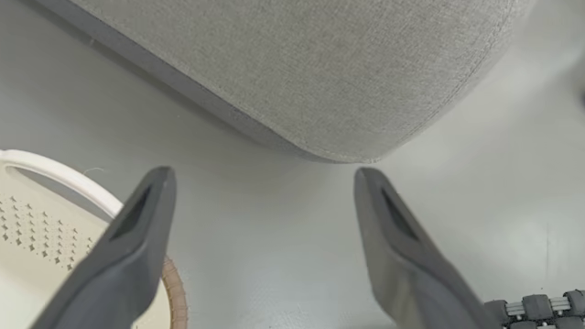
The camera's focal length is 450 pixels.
Estimate how far from the lens pixel column 48, row 82 is.
Answer: 40.8 centimeters.
Determine whether pixel column 304, row 256 or pixel column 462, row 132 is closer to the camera.
Answer: Pixel column 304, row 256.
How far from pixel column 48, row 82 is pixel column 462, row 132?
Answer: 50.9 centimeters.
Which one is deeper in the image, pixel column 211, row 123 or pixel column 307, row 88?
Answer: Pixel column 211, row 123.
